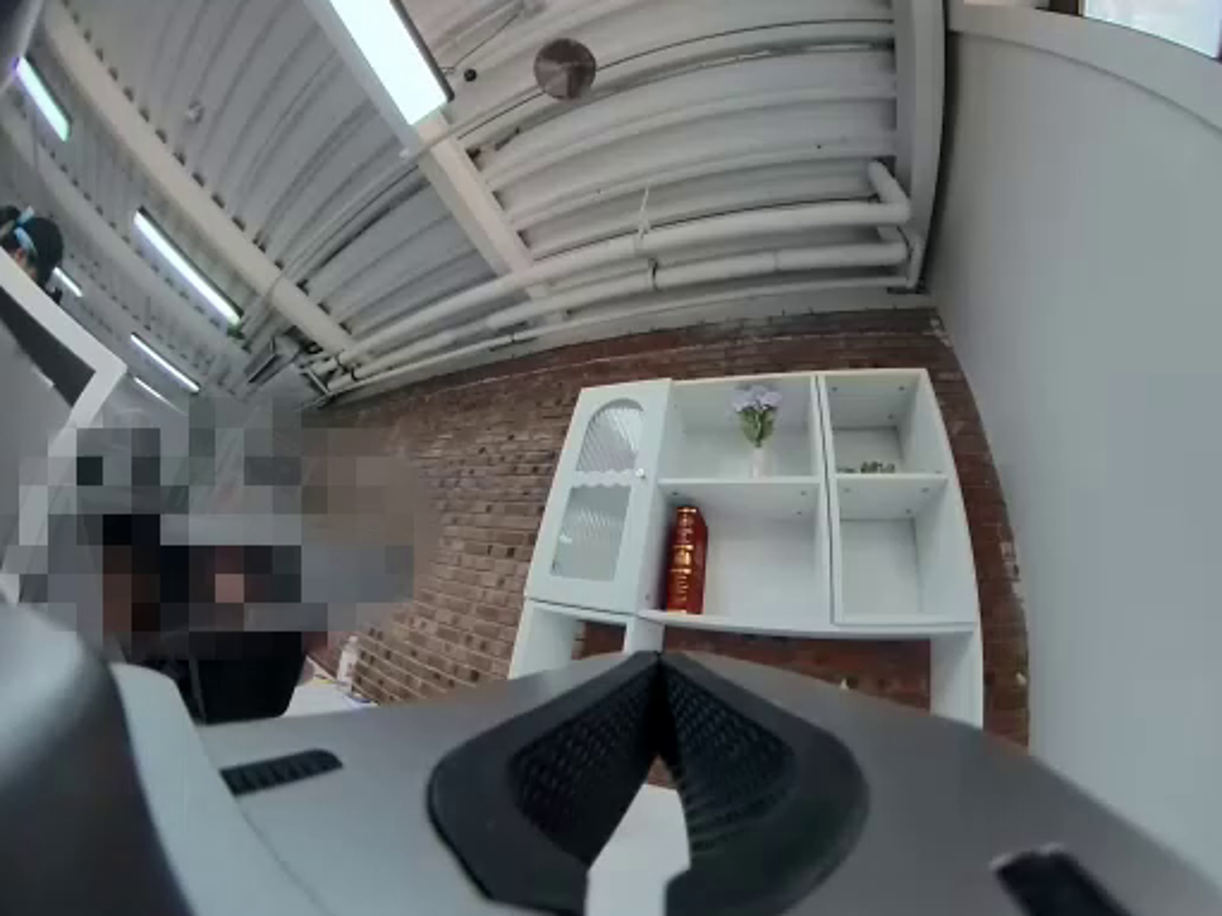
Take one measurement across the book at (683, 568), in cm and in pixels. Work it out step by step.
Real span: about 25.6 cm
Endpoints: (682, 610), (687, 505)
Span in pixels = sqrt((687 - 682)^2 + (610 - 505)^2) = 105 px
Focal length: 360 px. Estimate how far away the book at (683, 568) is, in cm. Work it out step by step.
Depth = focal length * real span / span in pixels = 360 * 25.6 / 105 = 87.8 cm
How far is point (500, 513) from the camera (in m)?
1.43
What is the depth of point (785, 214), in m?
1.03
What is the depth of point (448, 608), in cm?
128.4
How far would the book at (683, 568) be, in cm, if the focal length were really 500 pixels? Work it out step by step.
Depth = focal length * real span / span in pixels = 500 * 25.6 / 105 = 121.9 cm
